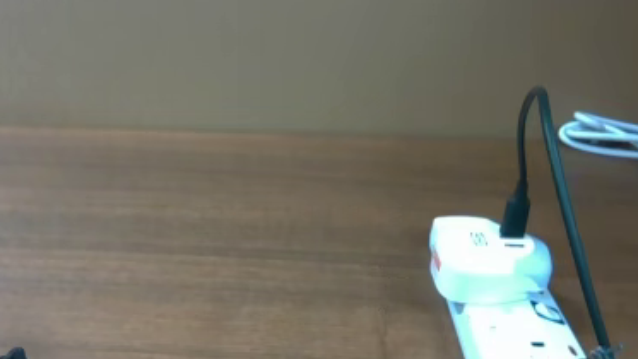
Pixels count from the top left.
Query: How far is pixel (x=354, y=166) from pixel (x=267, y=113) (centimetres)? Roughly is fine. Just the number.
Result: 12
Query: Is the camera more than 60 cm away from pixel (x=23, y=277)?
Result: no
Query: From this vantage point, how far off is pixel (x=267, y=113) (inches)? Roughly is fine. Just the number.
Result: 24
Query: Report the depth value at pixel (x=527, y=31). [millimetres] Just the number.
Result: 589
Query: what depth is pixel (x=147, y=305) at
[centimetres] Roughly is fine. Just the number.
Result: 37
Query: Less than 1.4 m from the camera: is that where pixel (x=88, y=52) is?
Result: yes
